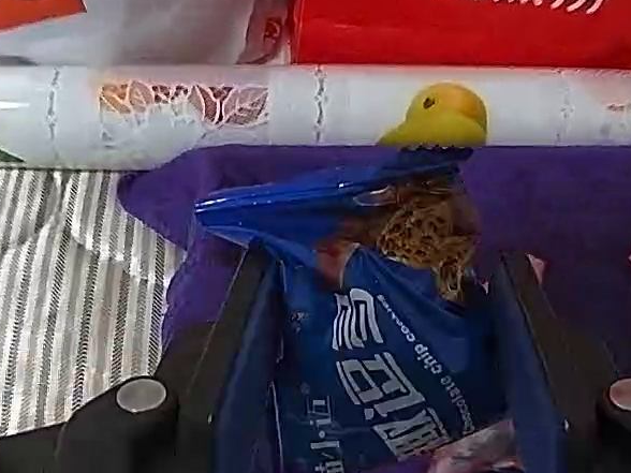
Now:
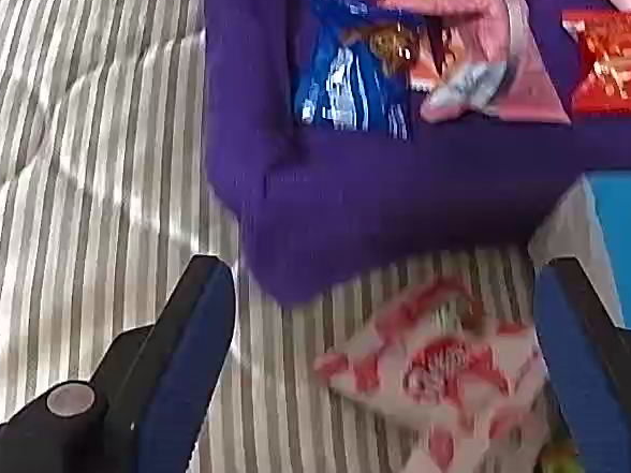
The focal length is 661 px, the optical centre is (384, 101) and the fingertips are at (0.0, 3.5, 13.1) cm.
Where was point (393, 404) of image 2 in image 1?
out of view
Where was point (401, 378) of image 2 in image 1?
out of view
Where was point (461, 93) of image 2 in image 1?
[470, 460]
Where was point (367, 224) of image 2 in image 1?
out of view
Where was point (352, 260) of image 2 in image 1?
out of view
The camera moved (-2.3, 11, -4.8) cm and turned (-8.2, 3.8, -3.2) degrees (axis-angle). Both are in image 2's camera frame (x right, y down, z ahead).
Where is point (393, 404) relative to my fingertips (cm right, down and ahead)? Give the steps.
Same point in image 1: out of view, so can't triangulate
Estimated depth ≈ 20.0 cm
Right of the camera ≈ 0.3 cm
Down from the camera ≈ 9.9 cm
From the fingertips = (right, down, depth) − fingertips = (0.3, 9.9, 20.0) − (0.0, 3.5, 13.1) = (0.3, 6.4, 6.9) cm
Between the fingers? no
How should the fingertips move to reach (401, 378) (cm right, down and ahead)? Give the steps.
Same point in image 1: out of view, so can't triangulate
Estimated depth ≈ 20.3 cm
Right of the camera ≈ 0.6 cm
Down from the camera ≈ 9.0 cm
From the fingertips = (right, down, depth) − fingertips = (0.6, 9.0, 20.3) − (0.0, 3.5, 13.1) = (0.6, 5.5, 7.2) cm
Between the fingers? no
